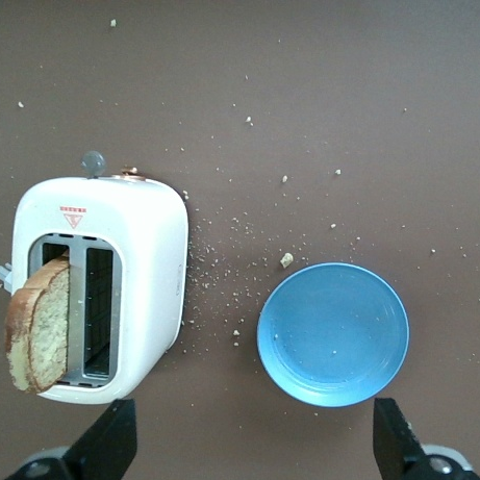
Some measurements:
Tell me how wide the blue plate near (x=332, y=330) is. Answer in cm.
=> Close to 19.5 cm.
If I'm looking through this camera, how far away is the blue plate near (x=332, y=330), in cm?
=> It's about 54.3 cm away.
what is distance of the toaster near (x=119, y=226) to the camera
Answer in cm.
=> 36.4 cm from the camera.
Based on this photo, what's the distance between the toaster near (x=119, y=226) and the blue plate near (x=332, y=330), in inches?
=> About 12.1 in, straight-line.
